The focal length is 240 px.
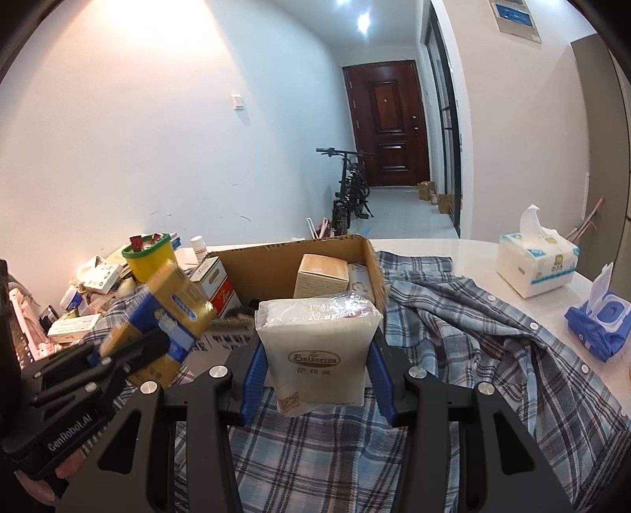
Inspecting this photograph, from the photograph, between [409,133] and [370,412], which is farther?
[409,133]

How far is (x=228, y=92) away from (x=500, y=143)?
5.062 ft

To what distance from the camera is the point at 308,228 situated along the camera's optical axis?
2096 mm

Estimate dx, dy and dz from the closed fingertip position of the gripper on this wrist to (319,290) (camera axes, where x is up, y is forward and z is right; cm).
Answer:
(1.0, 10.8, 0.4)

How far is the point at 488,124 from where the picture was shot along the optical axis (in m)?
0.908

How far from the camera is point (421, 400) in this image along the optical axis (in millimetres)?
62

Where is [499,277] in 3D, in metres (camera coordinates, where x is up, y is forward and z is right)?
(-0.022, 0.304, 0.295)

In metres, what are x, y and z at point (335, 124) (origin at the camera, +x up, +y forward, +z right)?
(1.766, 2.714, 0.263)

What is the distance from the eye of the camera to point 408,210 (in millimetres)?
2769

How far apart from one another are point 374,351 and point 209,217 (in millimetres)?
1122

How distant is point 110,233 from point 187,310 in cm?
76.7

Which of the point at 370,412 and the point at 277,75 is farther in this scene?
the point at 277,75

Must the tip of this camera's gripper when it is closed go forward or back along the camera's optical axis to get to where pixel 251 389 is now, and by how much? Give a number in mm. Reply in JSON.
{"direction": "back", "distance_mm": 54}

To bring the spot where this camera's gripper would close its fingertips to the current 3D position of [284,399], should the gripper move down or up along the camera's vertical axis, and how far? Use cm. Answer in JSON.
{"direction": "down", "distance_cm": 3.8}

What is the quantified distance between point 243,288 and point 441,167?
10.550ft

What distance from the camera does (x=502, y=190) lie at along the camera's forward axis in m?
1.053

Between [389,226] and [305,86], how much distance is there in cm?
167.2

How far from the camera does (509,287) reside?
279mm

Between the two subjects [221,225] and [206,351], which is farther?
[221,225]

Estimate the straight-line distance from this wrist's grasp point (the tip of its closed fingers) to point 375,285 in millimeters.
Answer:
99

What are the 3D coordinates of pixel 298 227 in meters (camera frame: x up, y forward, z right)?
(0.288, 1.917, -0.127)

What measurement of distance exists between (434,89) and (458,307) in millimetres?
3156

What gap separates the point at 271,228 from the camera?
1.557 m

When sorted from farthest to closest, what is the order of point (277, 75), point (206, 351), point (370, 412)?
point (277, 75) → point (206, 351) → point (370, 412)

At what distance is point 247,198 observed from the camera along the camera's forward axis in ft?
4.301

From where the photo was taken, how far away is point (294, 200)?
5.996ft

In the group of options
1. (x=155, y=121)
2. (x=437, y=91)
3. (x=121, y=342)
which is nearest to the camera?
(x=121, y=342)
